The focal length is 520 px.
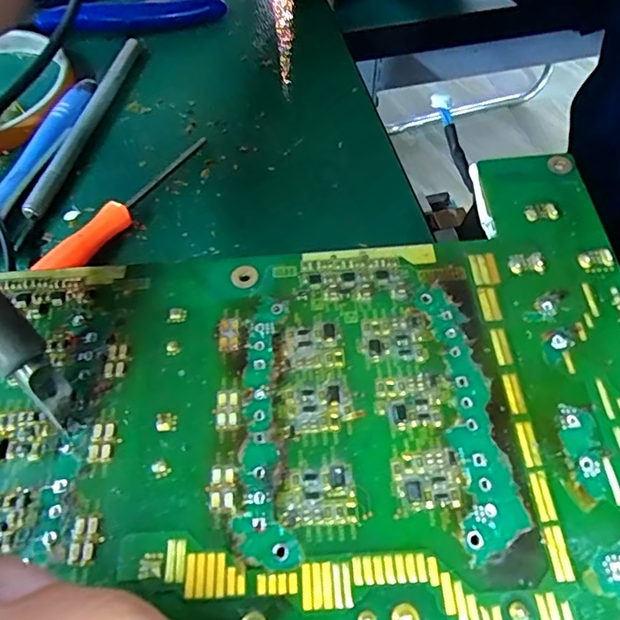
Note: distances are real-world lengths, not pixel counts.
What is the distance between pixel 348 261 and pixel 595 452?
0.249 ft

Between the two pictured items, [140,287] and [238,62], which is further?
[238,62]

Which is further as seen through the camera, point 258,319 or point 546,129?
point 546,129

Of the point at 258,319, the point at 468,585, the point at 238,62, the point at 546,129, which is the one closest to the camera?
the point at 468,585

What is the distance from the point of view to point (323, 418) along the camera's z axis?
0.397 ft

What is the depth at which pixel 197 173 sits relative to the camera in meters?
0.214

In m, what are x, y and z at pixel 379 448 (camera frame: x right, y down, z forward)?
(0.016, 0.031, 0.117)

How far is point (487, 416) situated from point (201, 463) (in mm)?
67

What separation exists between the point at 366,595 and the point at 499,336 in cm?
6.8

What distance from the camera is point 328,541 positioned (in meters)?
0.107

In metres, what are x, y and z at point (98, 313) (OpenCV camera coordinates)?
(-0.057, 0.001, 0.139)

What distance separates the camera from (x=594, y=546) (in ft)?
0.345

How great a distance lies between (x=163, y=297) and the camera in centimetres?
14.1

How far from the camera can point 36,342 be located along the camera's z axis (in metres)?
0.117

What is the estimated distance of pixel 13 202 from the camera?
202 mm

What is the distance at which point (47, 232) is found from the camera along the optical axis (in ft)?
0.659

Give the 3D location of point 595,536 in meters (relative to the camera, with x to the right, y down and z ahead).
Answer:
(0.059, 0.047, 0.106)

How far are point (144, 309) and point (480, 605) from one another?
0.342 feet

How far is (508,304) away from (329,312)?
4.7 cm

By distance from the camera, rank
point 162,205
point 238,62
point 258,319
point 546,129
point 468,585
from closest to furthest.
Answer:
point 468,585 < point 258,319 < point 162,205 < point 238,62 < point 546,129

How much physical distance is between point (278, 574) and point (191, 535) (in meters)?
0.020

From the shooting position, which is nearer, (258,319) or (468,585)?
(468,585)

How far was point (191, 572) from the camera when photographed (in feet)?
0.343
